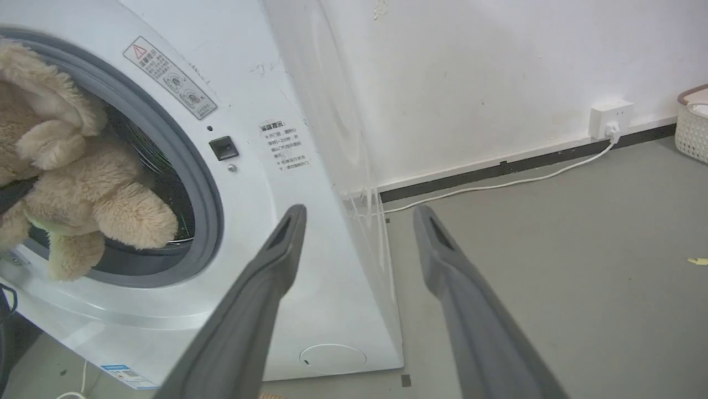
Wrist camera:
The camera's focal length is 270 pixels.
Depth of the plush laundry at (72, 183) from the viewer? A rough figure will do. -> It's 0.27 m away.
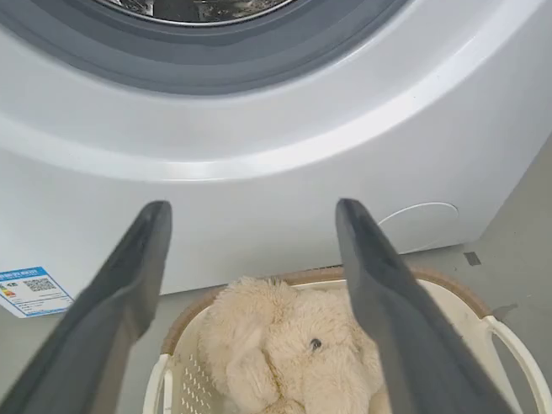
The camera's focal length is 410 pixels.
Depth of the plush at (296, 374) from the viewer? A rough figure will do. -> It's 0.35 m away.
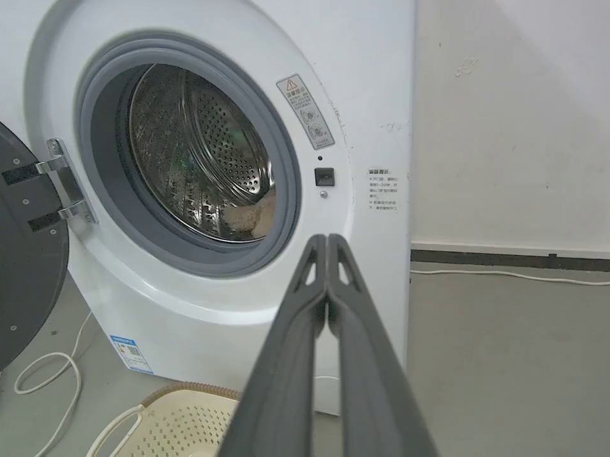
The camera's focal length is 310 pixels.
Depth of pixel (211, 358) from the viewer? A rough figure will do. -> It's 0.59 m away.
